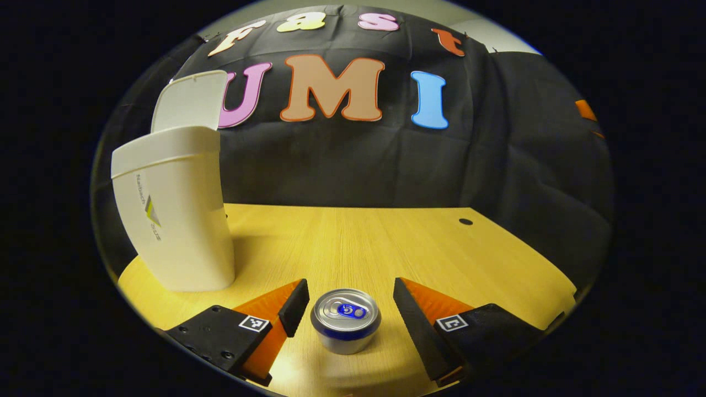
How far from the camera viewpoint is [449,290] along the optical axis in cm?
24.2

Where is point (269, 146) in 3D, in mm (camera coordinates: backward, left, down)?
(-515, 279, -205)

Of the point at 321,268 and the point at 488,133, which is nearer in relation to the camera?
the point at 321,268

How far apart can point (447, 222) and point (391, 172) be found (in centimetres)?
27.3

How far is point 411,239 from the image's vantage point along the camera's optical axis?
0.428 m

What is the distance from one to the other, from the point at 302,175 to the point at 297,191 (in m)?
0.069

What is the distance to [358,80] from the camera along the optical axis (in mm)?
446

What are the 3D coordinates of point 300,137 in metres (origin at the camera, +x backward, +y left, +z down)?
(-0.514, 0.170, -0.232)

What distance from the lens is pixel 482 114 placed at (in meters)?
0.476

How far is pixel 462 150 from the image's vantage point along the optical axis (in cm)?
54.8

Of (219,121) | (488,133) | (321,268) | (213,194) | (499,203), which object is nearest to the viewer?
(213,194)

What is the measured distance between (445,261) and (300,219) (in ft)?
1.386

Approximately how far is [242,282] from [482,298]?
44.0cm

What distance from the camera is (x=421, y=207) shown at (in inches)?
25.51

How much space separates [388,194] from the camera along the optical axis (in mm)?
619

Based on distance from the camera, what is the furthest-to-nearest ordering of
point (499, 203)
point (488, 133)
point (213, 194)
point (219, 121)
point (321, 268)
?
1. point (499, 203)
2. point (488, 133)
3. point (219, 121)
4. point (321, 268)
5. point (213, 194)

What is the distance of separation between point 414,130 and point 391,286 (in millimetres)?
530

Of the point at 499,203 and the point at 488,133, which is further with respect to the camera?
the point at 499,203

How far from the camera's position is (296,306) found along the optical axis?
0.104m

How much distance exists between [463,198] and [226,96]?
1.071m

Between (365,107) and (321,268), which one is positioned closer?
(321,268)

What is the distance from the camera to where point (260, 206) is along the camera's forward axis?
58.5cm

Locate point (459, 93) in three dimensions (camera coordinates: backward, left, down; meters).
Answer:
(-0.448, -0.403, -0.460)
